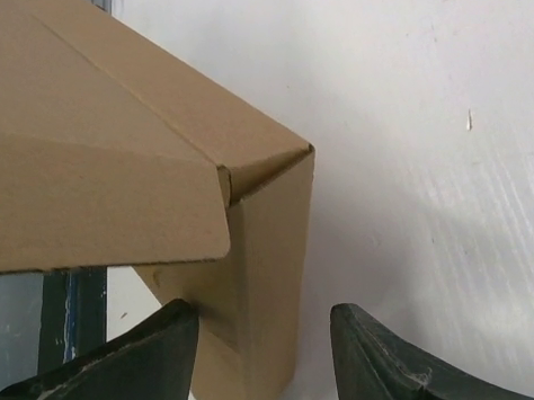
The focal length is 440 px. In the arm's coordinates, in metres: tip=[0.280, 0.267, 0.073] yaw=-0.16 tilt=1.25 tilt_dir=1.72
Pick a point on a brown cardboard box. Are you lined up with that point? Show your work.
Brown cardboard box: pixel (73, 148)
Where the gripper would land if lowered straight down: (262, 309)
Offset right in the image ≈ 0.031 m (as if seen from straight overhead; perspective puts the point's pixel left of the landing spot)
Offset up in the image ≈ 0.017 m
Image right, in the arm's axes = (cos(yaw), sin(yaw)) = (cos(-0.16), sin(-0.16)) = (0.987, -0.159)
Image up, in the arm's axes = (-sin(yaw), cos(yaw)) = (0.159, 0.987)
Move = offset right * image right + offset up * image up = 0.031 * (0.987, -0.159) + 0.017 * (0.159, 0.987) = (0.033, 0.012) m
Target = tip + move = (0.280, 0.267) + (0.033, 0.012) = (0.313, 0.279) m
Distance to move = sqrt(0.033^2 + 0.012^2) = 0.035 m
Lined up (within 0.02 m)? 0.035 >= 0.02, so no
